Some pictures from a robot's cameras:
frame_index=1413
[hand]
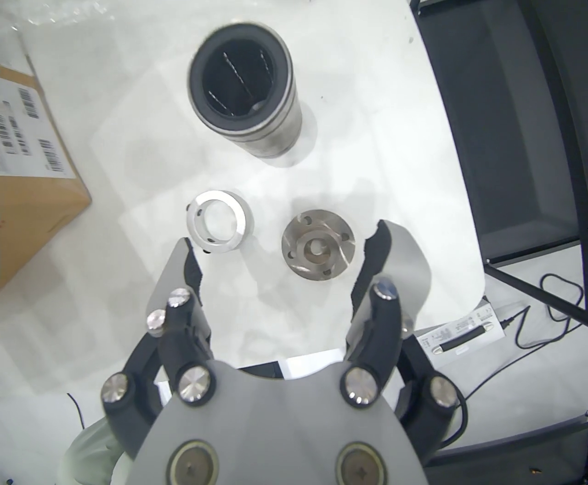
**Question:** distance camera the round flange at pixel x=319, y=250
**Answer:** 0.18m

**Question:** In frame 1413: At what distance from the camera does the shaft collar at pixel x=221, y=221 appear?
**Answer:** 0.19m

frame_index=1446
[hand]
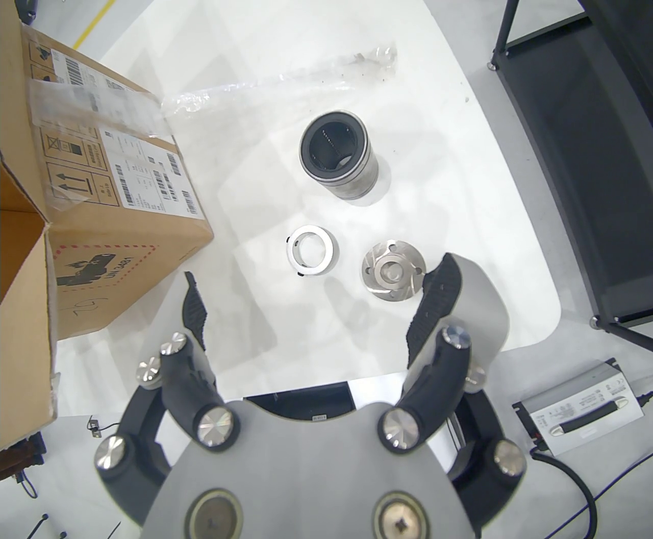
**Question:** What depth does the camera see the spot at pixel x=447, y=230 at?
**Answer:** 0.21m

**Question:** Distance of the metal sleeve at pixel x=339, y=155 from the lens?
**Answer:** 0.23m

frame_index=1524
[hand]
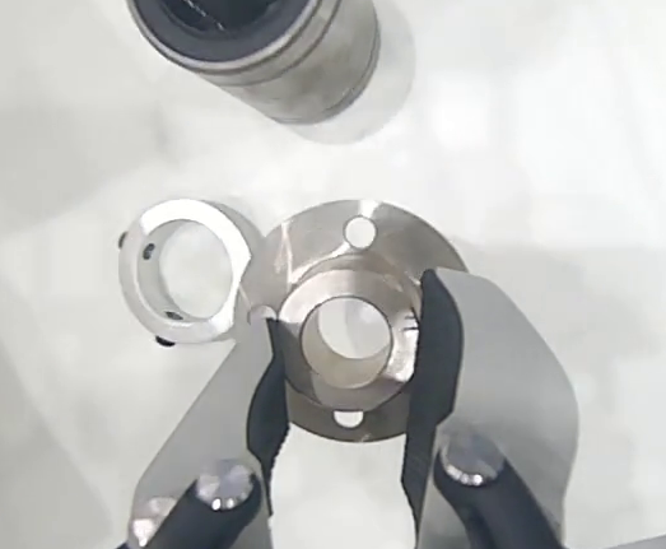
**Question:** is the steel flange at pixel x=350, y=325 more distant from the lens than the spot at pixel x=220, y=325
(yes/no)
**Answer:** No

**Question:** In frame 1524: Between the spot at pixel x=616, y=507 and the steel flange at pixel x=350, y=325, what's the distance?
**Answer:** 0.13m

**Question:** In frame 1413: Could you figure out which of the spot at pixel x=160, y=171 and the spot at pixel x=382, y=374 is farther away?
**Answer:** The spot at pixel x=160, y=171

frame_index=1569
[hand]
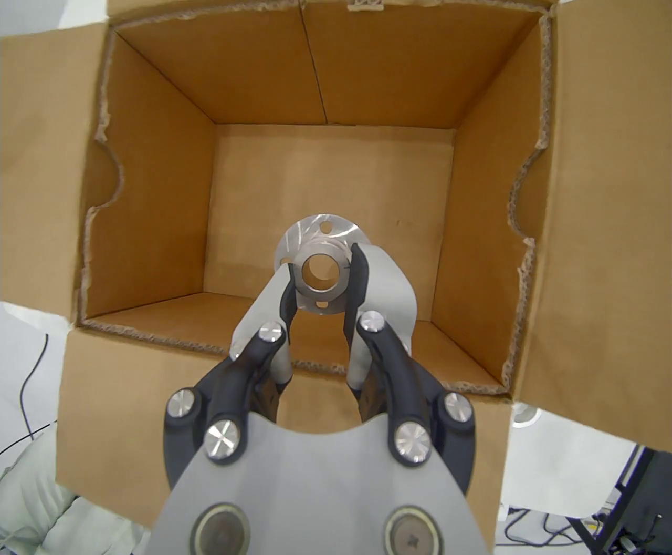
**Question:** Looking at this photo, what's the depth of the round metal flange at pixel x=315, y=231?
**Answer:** 0.13m

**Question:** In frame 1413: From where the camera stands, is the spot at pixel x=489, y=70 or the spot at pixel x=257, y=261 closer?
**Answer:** The spot at pixel x=257, y=261

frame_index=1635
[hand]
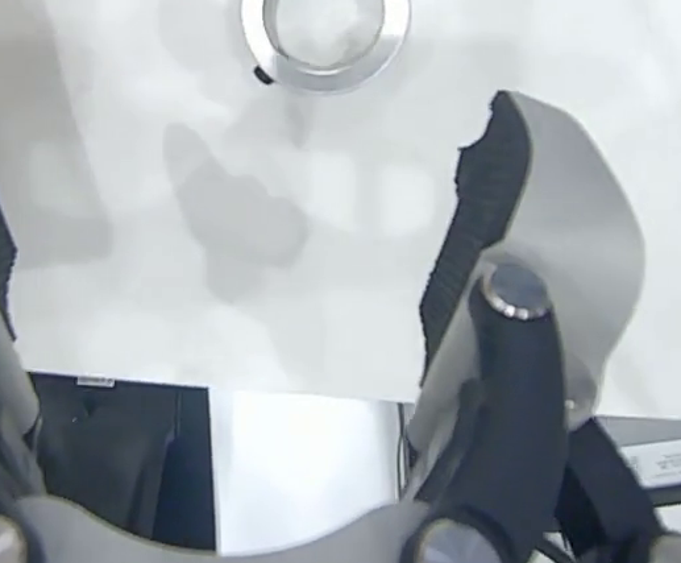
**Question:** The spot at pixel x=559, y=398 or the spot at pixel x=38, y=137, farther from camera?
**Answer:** The spot at pixel x=38, y=137

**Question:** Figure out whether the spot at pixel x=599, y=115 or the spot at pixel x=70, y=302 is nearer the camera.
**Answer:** The spot at pixel x=599, y=115

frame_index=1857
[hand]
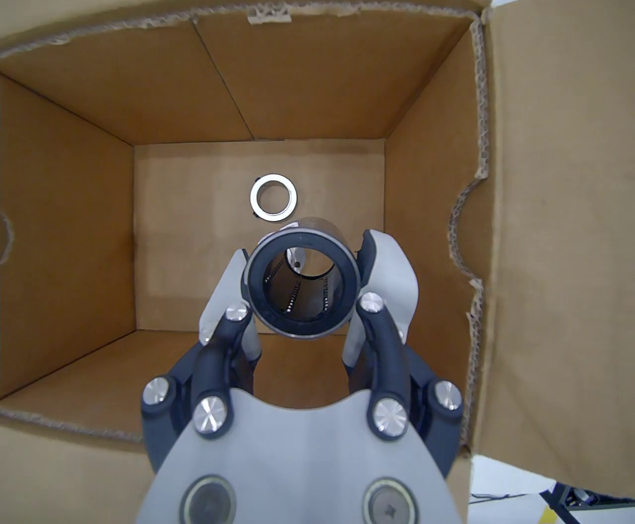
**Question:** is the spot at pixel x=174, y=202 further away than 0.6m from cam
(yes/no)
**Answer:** No

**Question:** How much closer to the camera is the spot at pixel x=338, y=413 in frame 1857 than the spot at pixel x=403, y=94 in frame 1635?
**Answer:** 0.14m

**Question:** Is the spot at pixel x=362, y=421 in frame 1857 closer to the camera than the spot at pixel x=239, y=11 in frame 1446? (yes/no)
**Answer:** Yes

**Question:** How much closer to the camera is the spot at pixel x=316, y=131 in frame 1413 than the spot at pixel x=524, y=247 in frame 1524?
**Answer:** 0.04m

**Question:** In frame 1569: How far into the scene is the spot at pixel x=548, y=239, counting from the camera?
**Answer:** 0.13m

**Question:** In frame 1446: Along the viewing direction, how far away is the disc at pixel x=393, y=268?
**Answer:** 0.23m

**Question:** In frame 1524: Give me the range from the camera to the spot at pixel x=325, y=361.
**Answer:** 0.13m

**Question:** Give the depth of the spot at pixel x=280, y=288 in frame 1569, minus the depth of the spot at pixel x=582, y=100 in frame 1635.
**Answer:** -0.09m

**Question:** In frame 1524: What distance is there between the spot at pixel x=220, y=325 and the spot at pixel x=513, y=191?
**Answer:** 0.11m

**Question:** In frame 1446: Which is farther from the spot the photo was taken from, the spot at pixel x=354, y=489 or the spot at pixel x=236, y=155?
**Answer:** The spot at pixel x=236, y=155

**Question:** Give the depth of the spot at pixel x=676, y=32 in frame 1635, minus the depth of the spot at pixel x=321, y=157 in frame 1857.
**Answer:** -0.07m

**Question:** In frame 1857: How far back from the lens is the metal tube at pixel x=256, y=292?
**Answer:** 0.10m

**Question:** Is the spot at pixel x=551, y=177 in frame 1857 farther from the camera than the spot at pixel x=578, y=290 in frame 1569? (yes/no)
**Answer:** No

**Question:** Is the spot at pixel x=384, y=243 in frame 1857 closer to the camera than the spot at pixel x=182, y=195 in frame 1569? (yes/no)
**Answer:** Yes

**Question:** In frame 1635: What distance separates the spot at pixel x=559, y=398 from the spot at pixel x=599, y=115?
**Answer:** 0.15m

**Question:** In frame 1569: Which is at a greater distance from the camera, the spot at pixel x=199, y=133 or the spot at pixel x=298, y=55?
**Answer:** The spot at pixel x=199, y=133

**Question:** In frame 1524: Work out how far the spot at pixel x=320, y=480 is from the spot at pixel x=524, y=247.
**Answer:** 0.11m

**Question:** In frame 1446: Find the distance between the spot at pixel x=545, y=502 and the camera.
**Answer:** 0.61m

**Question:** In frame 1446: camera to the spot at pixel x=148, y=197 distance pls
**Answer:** 0.24m

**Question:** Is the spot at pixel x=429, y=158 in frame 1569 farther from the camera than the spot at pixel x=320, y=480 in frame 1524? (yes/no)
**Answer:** Yes

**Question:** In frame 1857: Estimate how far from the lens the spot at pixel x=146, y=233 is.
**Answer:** 0.27m

